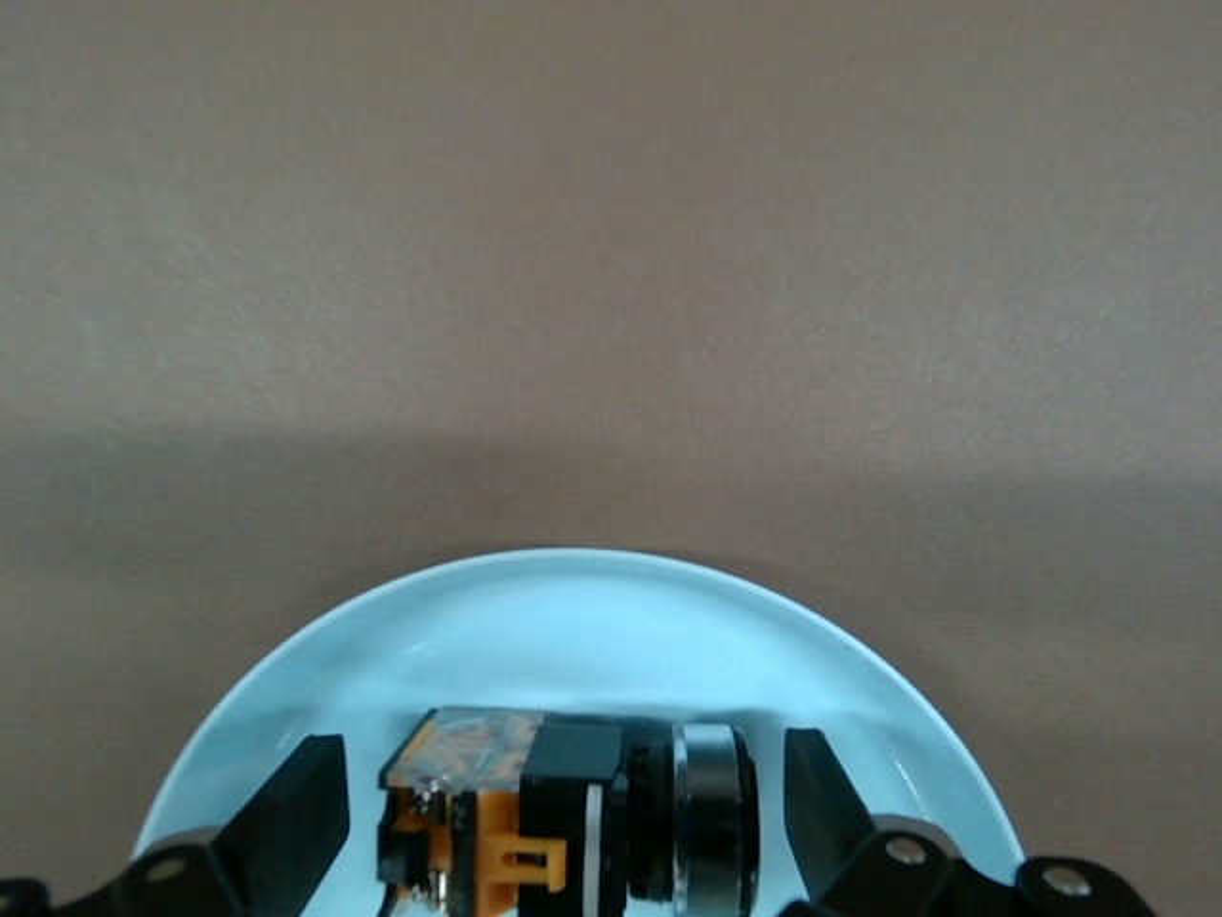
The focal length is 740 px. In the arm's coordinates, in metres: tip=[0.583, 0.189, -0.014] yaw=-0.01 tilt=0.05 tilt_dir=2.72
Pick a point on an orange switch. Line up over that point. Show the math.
Orange switch: pixel (573, 814)
Spot straight below the gripper: (570, 746)
Offset right in the picture ≈ 0.005 m
Offset up in the picture ≈ 0.006 m (as if seen from straight overhead; perspective puts the point's pixel below the landing spot)
Picture right, in the arm's axes = (cos(yaw), sin(yaw)) = (cos(-0.01), sin(-0.01)) = (1.000, -0.010)
Picture up, in the arm's axes = (-sin(yaw), cos(yaw)) = (0.010, 1.000)
Move = offset right · picture right + offset up · picture up = 0.005 · (1.000, -0.010) + 0.006 · (0.010, 1.000) = (0.005, 0.006) m
Target = tip + move = (0.583, 0.189) + (0.005, 0.006) = (0.588, 0.195) m
Length of the move = √(0.005² + 0.006²) = 0.008 m
Lined up to begin with (within 0.02 m)? 0.008 < 0.02, so yes
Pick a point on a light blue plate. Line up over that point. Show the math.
Light blue plate: pixel (573, 612)
Spot straight below the gripper: (570, 746)
Offset right in the picture ≈ 0.003 m
Offset up in the picture ≈ 0.033 m
Picture right, in the arm's axes = (cos(yaw), sin(yaw)) = (cos(-0.01), sin(-0.01)) = (1.000, -0.010)
Picture up, in the arm's axes = (-sin(yaw), cos(yaw)) = (0.010, 1.000)
Move = offset right · picture right + offset up · picture up = 0.003 · (1.000, -0.010) + 0.033 · (0.010, 1.000) = (0.003, 0.033) m
Target = tip + move = (0.583, 0.189) + (0.003, 0.033) = (0.586, 0.222) m
Length of the move = √(0.003² + 0.033²) = 0.033 m
Lined up to begin with (within 0.02 m)? 0.033 ≥ 0.02, so no
